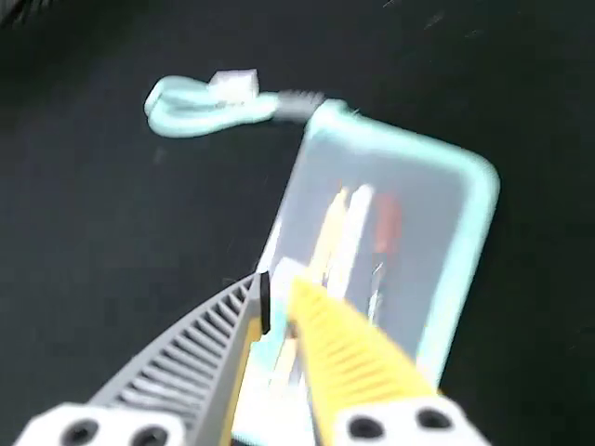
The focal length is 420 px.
The point at (x=449, y=308) sits 26.1 centimeters from the camera.
Looking through the camera, the point at (x=85, y=255) is about 30.5 centimeters away.
Depth-wise, of the point at (x=370, y=196) and the point at (x=64, y=163), the nearer is the point at (x=370, y=196).
Taking depth into account, the point at (x=449, y=308) and the point at (x=300, y=107) are 16.7 centimeters apart.
Going straight from the point at (x=85, y=255) to the point at (x=33, y=350) covers 7.3 centimeters.
